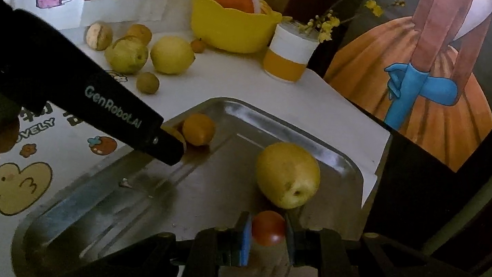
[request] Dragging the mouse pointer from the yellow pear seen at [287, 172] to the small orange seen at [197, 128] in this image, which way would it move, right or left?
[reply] left
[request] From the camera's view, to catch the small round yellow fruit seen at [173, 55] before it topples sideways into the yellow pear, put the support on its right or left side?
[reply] right
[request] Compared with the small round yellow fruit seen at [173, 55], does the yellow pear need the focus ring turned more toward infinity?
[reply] no
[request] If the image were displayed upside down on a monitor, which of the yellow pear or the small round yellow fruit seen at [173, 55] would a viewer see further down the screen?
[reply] the small round yellow fruit
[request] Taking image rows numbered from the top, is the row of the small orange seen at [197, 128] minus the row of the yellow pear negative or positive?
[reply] negative
